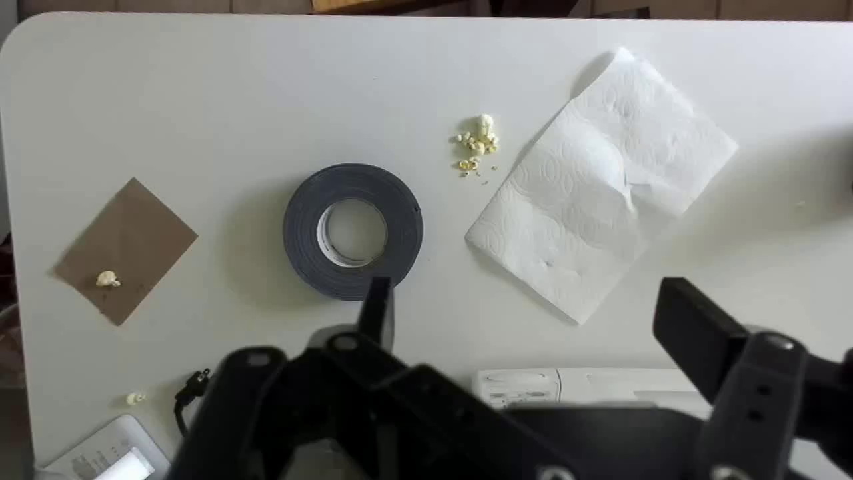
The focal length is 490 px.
The real-world width of the brown card is close to 0.106 m.
The paper towel is roughly 0.174 m across.
The longest side of the paper towel is approximately 0.270 m.
